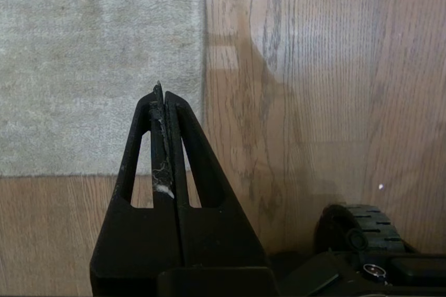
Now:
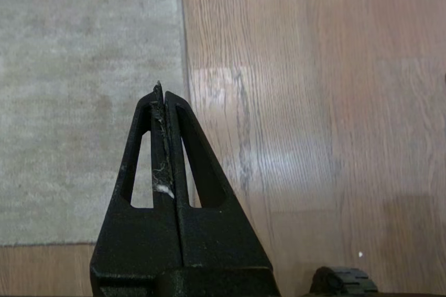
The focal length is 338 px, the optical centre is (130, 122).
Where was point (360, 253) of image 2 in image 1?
[380, 186]
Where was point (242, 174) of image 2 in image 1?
[263, 99]
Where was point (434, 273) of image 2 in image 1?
out of view
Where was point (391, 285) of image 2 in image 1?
[407, 217]
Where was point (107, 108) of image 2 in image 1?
[96, 16]
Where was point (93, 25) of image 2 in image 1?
out of view
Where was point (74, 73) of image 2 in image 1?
out of view
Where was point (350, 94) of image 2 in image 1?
out of view
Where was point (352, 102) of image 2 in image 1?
[419, 7]
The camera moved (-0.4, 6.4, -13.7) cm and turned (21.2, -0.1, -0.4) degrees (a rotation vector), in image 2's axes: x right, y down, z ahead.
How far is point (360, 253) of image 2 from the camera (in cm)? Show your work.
Same point in image 1: (380, 186)
Lens distortion: small
Corrected for the turn = (380, 186) rotated by (-21.2, 0.1, 0.4) degrees = (420, 335)
Shift in y = 335 - 253 = 82 px
Pixels from centre = 335 - 122 = 213 px
Depth = (focal length * move down - pixels from centre * move ahead) / shift = (338 * 6.4 - 213 * (-13.7)) / 82 = (2163.2 - (-2918.1)) / 82 = 5081.3 / 82 = 62.0 cm
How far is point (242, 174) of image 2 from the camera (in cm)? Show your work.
Same point in image 1: (263, 99)
Lens distortion: small
Corrected for the turn = (263, 99) rotated by (-21.2, 0.1, 0.4) degrees = (269, 228)
Shift in y = 228 - 174 = 54 px
Pixels from centre = 228 - 122 = 106 px
Depth = (focal length * move down - pixels from centre * move ahead) / shift = (338 * 6.4 - 106 * (-13.7)) / 54 = (2163.2 - (-1452.2)) / 54 = 3615.4 / 54 = 67.0 cm
